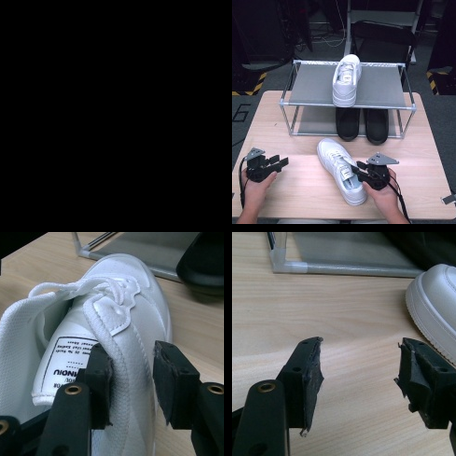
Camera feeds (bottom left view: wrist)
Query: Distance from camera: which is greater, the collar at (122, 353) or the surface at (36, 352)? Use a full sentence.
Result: Of the collar at (122, 353) and the surface at (36, 352), the more remote from the camera is the surface at (36, 352).
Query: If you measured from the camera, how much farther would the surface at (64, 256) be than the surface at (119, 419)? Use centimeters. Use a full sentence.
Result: Behind the surface at (119, 419), at a greater camera distance, sits the surface at (64, 256), by 30.4 cm.
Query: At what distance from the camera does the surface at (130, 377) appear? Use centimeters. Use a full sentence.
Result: From the lens, the surface at (130, 377) is about 9.2 cm away.
